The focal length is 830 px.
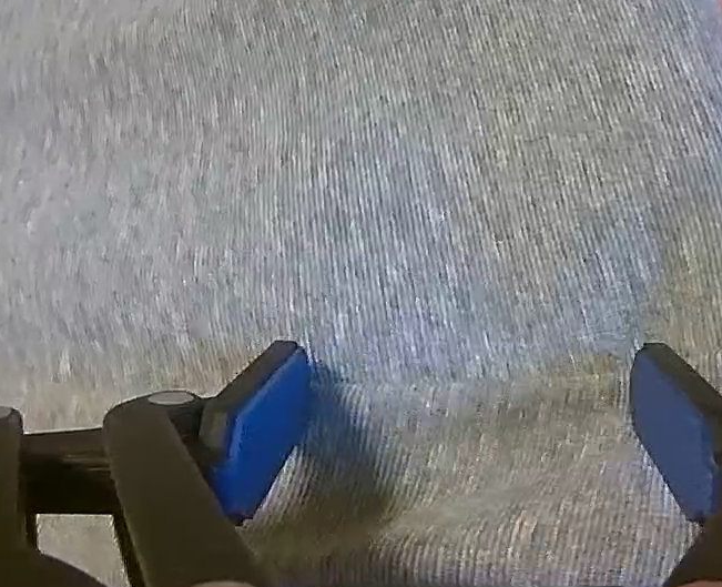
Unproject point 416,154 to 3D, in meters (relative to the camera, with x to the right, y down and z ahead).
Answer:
(0.014, -0.034, 0.203)

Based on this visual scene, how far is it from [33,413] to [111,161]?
7.9 centimetres

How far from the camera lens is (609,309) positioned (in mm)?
172

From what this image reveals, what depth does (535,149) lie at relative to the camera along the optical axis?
7.48 inches

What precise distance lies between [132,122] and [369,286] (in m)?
0.102

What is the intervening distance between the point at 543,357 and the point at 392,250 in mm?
46

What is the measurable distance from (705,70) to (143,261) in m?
0.154

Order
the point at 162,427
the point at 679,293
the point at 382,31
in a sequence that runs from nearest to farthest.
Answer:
the point at 162,427 → the point at 679,293 → the point at 382,31

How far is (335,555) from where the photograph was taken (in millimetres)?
172

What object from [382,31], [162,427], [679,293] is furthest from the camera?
[382,31]

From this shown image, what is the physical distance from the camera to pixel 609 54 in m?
0.189

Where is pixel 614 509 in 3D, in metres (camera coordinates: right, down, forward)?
(0.048, 0.043, 0.152)

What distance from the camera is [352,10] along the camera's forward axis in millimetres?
223

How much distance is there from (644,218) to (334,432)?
84 mm

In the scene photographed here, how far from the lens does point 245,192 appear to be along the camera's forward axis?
0.216m

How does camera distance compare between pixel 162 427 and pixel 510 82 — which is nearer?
pixel 162 427

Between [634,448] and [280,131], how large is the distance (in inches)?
4.93

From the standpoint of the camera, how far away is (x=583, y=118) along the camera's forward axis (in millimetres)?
187

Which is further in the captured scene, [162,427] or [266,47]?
[266,47]

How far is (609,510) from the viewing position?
15.2 centimetres

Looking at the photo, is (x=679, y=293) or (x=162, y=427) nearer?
(x=162, y=427)

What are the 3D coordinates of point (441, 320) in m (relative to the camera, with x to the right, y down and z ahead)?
(0.018, 0.006, 0.186)

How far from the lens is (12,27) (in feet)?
0.926
